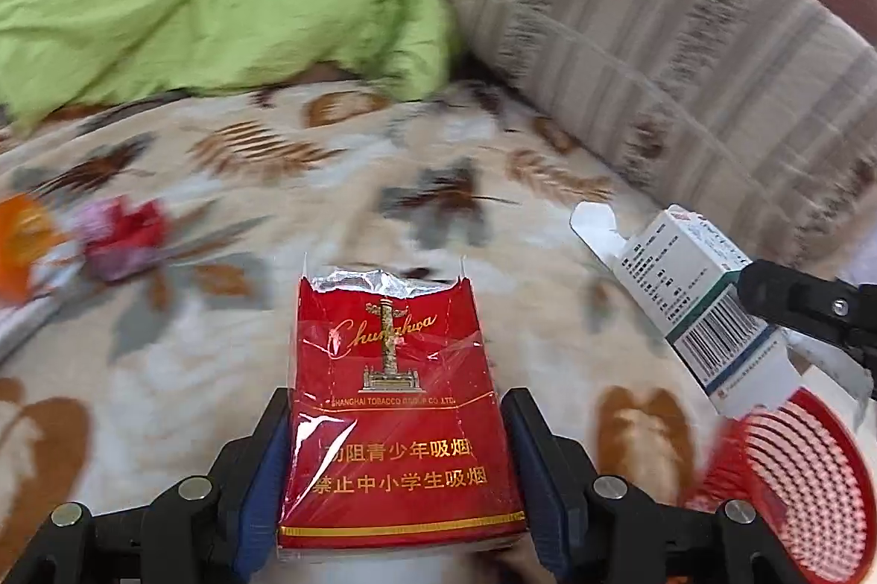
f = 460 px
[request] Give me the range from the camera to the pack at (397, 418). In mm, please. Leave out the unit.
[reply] 106
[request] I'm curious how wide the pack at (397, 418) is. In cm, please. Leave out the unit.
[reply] 5.1
